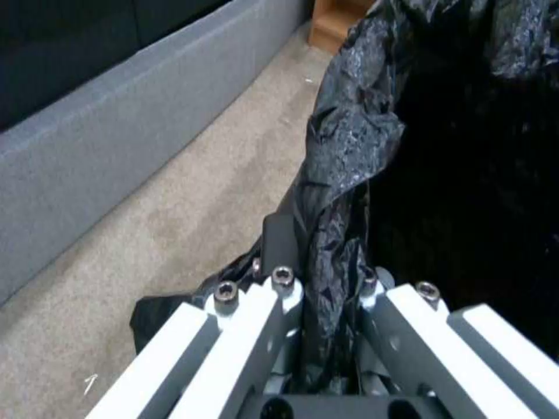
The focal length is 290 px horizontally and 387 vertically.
1. When you look at this picture and think about how far things are from the camera, which would you say is nearer, the spot at [144, 41] or the crinkly black bag at [349, 152]?
1. the spot at [144, 41]
2. the crinkly black bag at [349, 152]
2. the crinkly black bag at [349, 152]
2. I need to know: is the spot at [189, 177] nearer the camera than the spot at [151, 108] is?
1. Yes
2. No
2. No
3. Estimate the true distance between the spot at [189, 177] and the crinkly black bag at [349, 152].
1. 209.9 centimeters
2. 108.1 centimeters
3. 55.7 centimeters
4. 28.7 centimeters
3. 55.7 centimeters
4. Which one is more distant from the lens: the spot at [149, 275] or the spot at [55, 106]?
1. the spot at [149, 275]
2. the spot at [55, 106]
1. the spot at [149, 275]
5. Tell me the distance from the viewpoint to the spot at [345, 301].
1. 9.4 centimeters
2. 13.9 centimeters
1. 9.4 centimeters
6. Depth reading at the spot at [170, 31]?
1. 54.7 centimeters
2. 16.0 centimeters
3. 101.2 centimeters
4. 29.5 centimeters
1. 54.7 centimeters
